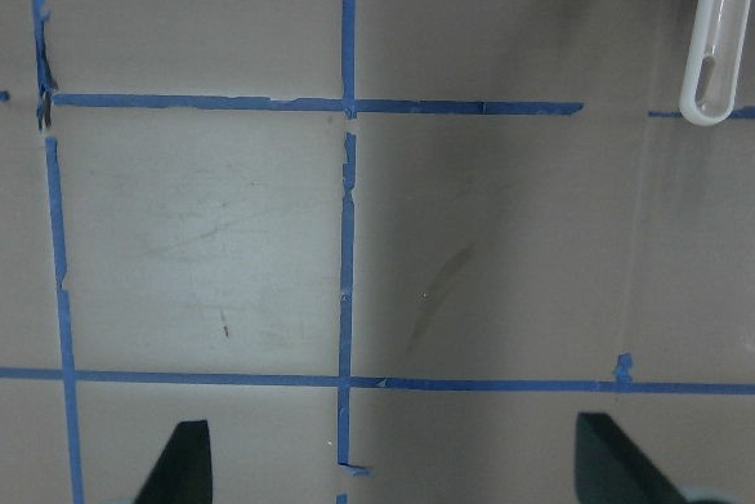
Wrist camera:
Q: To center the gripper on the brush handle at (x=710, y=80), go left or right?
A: right
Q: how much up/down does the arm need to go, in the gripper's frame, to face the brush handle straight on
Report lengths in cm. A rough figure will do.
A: 12 centimeters up
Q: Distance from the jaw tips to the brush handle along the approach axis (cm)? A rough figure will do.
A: 25 centimeters
